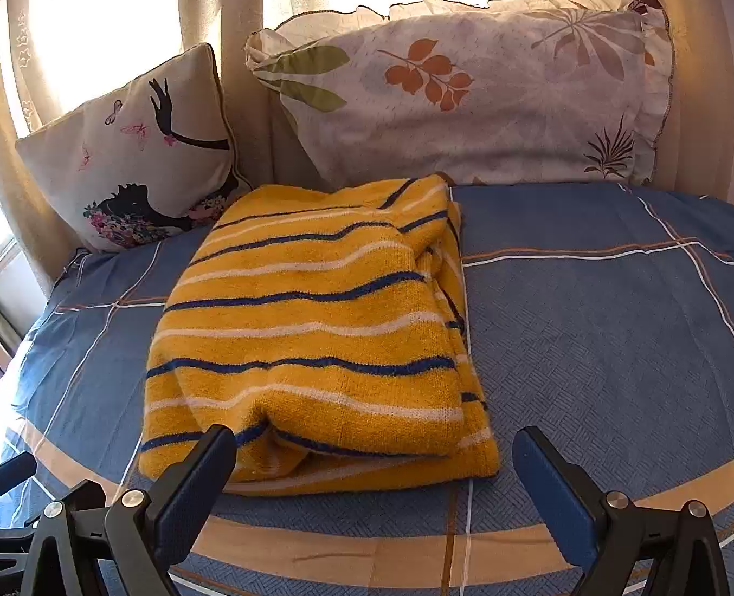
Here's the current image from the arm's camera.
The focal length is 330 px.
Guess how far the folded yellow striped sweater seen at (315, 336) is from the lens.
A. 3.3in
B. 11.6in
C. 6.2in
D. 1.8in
C
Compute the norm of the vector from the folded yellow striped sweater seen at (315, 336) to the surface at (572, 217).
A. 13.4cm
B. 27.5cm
B
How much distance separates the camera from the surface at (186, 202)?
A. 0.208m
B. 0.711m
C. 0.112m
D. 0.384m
D
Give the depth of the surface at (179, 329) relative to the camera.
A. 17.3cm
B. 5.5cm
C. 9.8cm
A
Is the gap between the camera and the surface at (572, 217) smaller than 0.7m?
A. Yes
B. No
A
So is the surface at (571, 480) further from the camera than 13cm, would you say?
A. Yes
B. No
B
